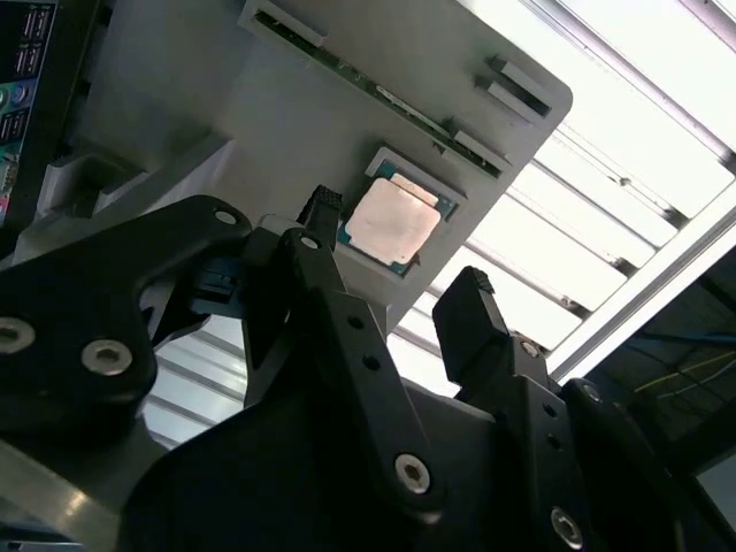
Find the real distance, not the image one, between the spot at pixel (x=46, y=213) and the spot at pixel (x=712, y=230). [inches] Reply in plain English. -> In the real scene, the spot at pixel (x=46, y=213) and the spot at pixel (x=712, y=230) are separated by 14.7 inches, point to point.
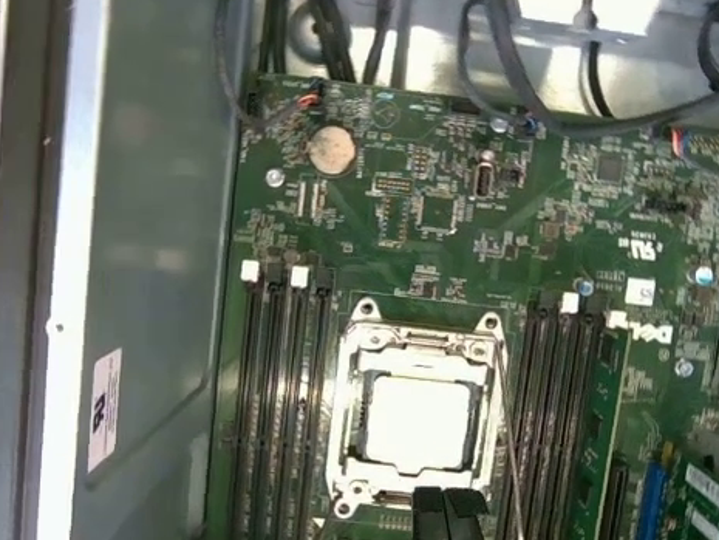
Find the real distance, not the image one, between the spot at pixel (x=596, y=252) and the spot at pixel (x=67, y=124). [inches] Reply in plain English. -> In the real scene, the spot at pixel (x=596, y=252) and the spot at pixel (x=67, y=124) are separated by 8.7 inches, point to point.
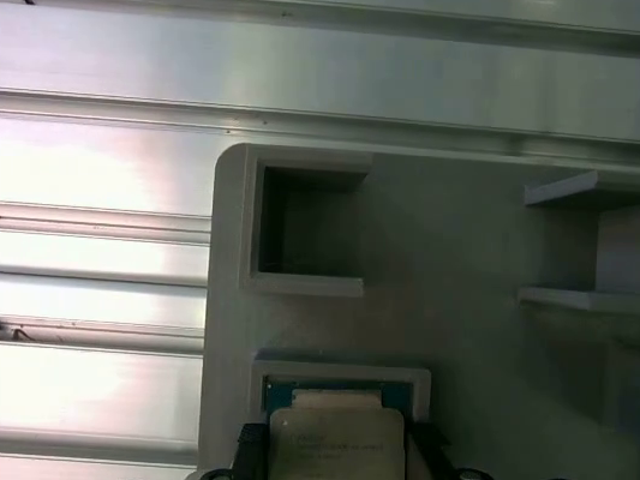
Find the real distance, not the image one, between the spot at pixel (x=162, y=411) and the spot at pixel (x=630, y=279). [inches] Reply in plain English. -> In the real scene, the spot at pixel (x=162, y=411) and the spot at pixel (x=630, y=279) are separated by 6.3 inches, point to point.
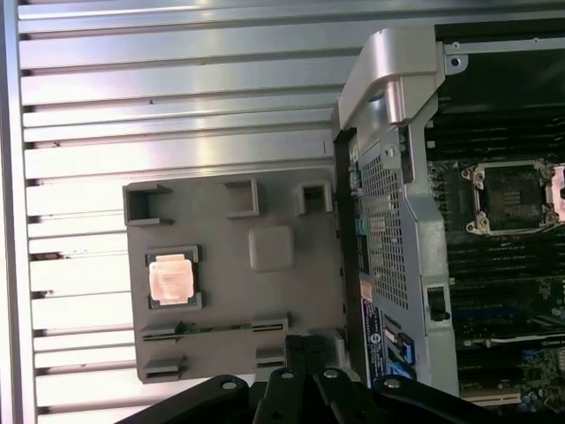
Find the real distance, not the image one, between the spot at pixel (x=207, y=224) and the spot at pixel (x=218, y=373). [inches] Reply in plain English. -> In the real scene, the spot at pixel (x=207, y=224) and the spot at pixel (x=218, y=373) are separated by 6.0 inches, point to point.
